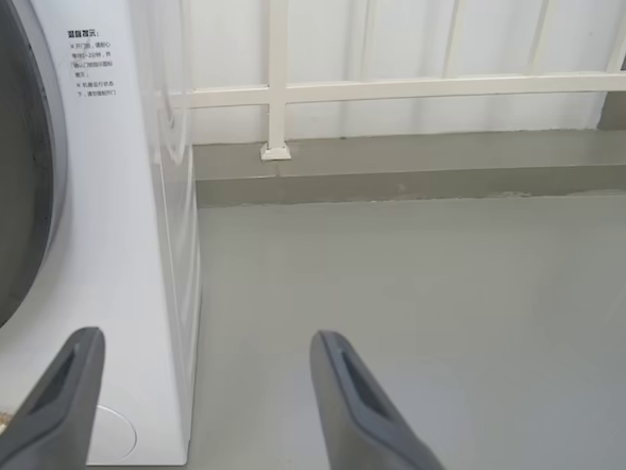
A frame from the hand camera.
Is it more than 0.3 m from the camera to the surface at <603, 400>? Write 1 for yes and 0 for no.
1
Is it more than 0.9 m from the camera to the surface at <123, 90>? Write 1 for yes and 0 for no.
0
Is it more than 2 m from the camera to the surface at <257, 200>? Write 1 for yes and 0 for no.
0
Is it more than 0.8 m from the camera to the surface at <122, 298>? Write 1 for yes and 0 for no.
0
